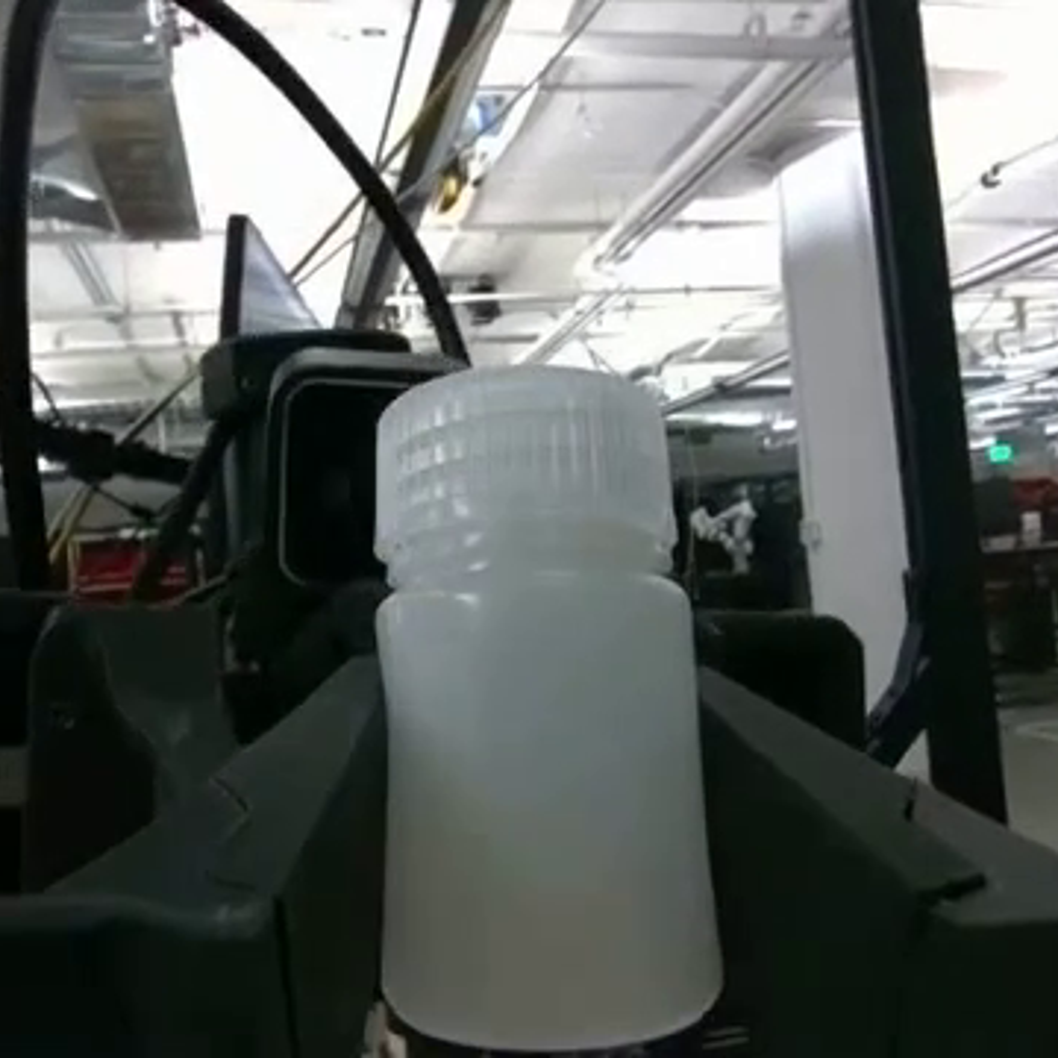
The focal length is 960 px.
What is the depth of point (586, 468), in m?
0.092
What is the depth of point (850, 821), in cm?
7.0
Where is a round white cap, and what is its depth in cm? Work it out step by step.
Location: (518, 445)
Endpoints: (376, 468), (664, 455)
Size in the image = √((664 − 376)² + (468 − 455)²) = 288 px
True size ≈ 3.0 cm
Distance from the camera = focal length × true size ÷ size in the image = 960 × 3.0 ÷ 288 = 10.0 cm
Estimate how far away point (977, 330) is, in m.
5.197
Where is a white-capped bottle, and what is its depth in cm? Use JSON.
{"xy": [551, 924], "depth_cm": 8.4}
